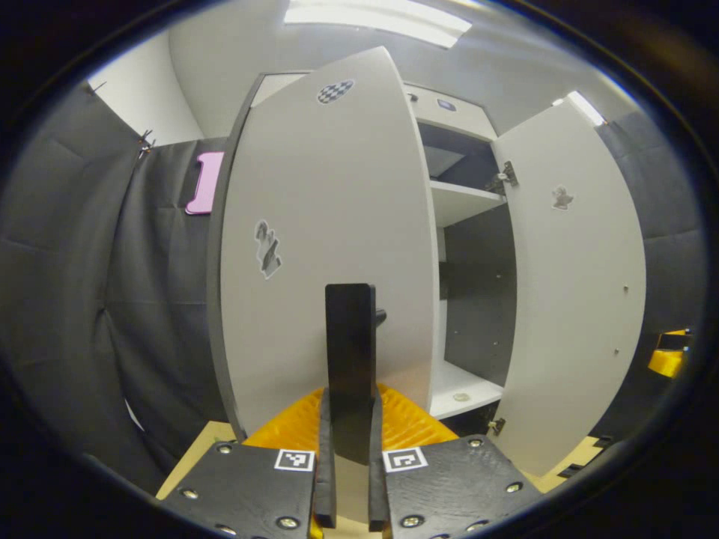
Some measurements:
Pixel (181, 290): how much farther than the tall grey-and-white double-door shoe cabinet located at (466, 202)? Estimated 24 centimetres.
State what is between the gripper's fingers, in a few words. A flat black bar-shaped object
How far from the camera would you say the point located at (350, 352) is? Maybe 12 centimetres.
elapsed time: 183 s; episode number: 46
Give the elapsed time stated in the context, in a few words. 183 s
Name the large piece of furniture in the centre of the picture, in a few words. A white and grey cabinet
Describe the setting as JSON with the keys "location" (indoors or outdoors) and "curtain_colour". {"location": "indoors", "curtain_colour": "black"}
